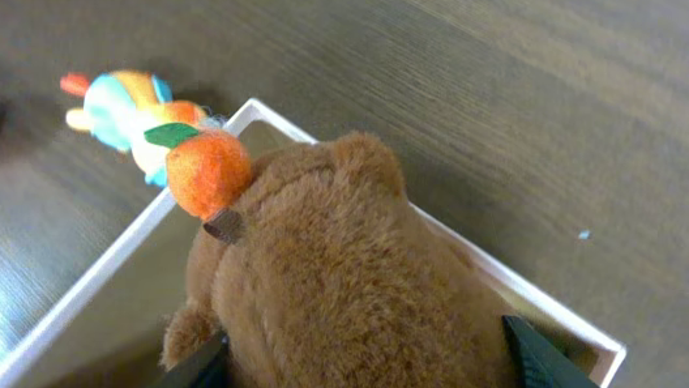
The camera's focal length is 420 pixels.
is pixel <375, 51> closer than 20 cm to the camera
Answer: no
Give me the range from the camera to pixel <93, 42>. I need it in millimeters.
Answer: about 373 mm
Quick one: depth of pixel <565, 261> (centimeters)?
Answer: about 25.8 cm
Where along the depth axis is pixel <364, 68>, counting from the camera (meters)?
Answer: about 0.330 m
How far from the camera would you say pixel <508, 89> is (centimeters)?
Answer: about 30.8 cm
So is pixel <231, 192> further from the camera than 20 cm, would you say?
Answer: no
